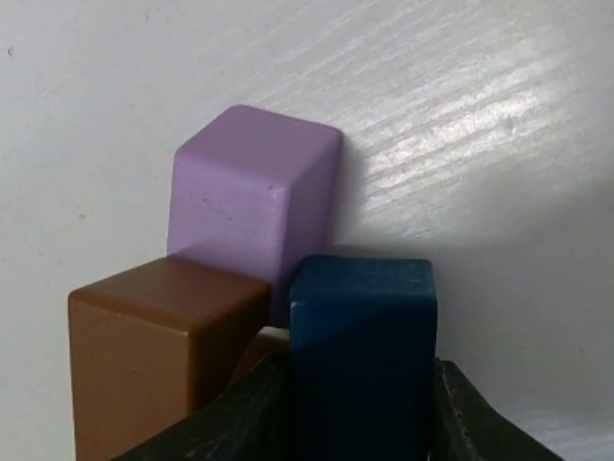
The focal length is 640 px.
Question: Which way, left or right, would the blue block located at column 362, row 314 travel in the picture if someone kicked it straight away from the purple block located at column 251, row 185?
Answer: Right.

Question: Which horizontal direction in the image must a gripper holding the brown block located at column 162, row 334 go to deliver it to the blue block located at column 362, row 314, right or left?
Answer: Right.

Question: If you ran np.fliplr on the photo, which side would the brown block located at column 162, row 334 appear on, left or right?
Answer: Right.

